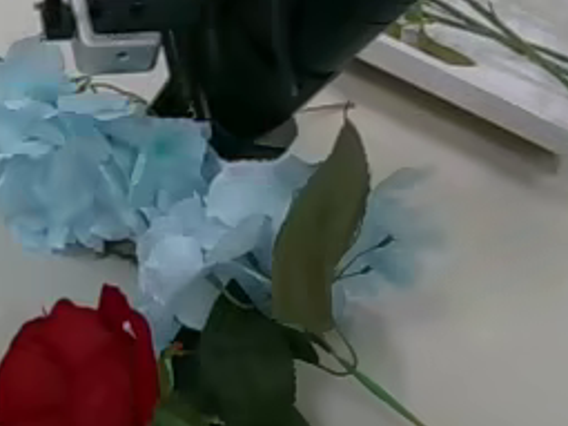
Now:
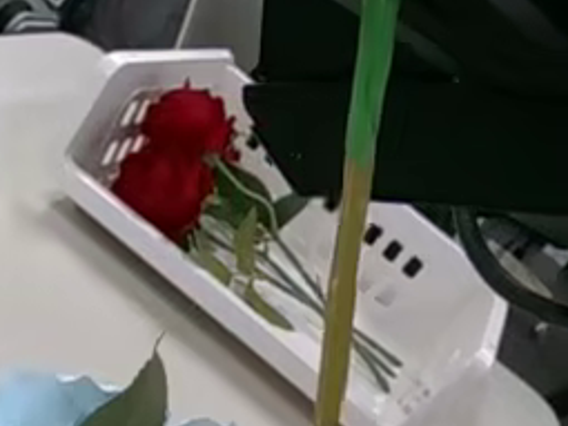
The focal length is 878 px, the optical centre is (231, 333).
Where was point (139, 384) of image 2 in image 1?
[338, 152]
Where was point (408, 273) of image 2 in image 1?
out of view
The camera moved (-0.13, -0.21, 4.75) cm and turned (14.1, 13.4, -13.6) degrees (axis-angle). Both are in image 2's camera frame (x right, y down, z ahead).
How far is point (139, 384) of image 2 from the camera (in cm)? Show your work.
Same point in image 1: (338, 152)
Lens distortion: small
Without the rotation = (338, 152) rotated by (-14.1, -13.4, 13.6) degrees = (146, 375)
Disparity in y = 375 − 384 = -9 px, too small to triangulate
Depth ≈ 32.0 cm
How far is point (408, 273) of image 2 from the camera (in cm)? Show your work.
Same point in image 1: out of view, so can't triangulate
Depth ≈ 86.4 cm
